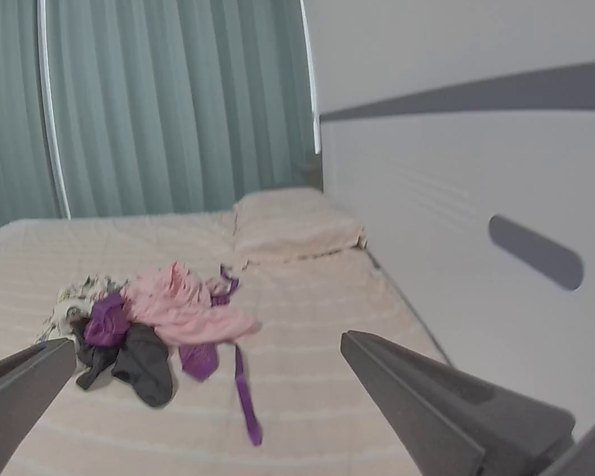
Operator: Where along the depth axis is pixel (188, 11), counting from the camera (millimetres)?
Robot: 1349 mm
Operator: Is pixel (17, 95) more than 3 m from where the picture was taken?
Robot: No
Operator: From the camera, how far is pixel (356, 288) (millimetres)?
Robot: 767 mm
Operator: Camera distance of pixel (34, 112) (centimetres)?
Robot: 136.8 cm
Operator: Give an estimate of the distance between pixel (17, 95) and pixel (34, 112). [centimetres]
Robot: 22.5 cm
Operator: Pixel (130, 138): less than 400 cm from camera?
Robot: Yes
